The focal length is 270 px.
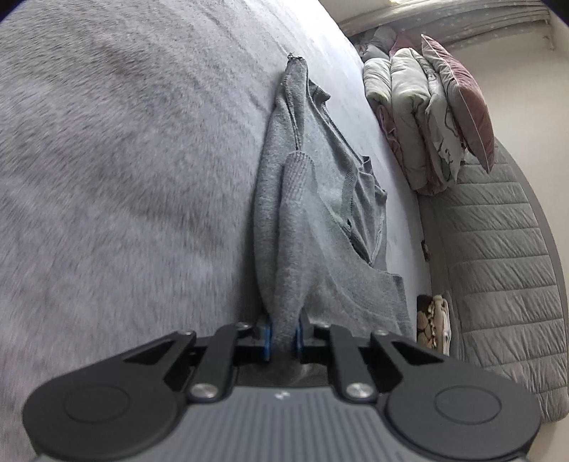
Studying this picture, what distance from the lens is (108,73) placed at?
103 mm

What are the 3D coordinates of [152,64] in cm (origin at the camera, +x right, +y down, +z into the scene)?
(-8.7, -12.3, 12.9)

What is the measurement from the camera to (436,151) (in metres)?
0.819

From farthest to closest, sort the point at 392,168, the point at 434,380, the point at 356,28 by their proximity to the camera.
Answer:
the point at 356,28, the point at 392,168, the point at 434,380

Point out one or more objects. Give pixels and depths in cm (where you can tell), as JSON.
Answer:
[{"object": "quilted grey headboard", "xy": [498, 267], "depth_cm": 78.4}, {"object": "grey fleece bed cover", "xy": [125, 178], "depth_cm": 11.2}, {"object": "grey knit sweater", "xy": [313, 213]}, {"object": "pink pillow", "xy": [468, 97], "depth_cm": 59.7}]

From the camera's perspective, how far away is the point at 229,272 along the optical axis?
15.7 cm

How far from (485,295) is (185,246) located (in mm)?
1027

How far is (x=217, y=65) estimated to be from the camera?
18.4 cm

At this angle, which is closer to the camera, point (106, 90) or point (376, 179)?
point (106, 90)

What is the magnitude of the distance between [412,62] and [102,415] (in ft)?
4.368

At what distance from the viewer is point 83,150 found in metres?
0.093

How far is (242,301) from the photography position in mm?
160

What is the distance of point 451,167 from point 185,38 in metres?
1.015

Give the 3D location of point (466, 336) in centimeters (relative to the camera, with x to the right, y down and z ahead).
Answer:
(63.5, 29.9, 73.0)

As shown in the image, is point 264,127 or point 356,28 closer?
point 264,127

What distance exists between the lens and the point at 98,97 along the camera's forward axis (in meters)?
0.099

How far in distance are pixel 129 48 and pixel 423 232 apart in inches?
44.33

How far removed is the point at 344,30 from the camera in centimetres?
161.2
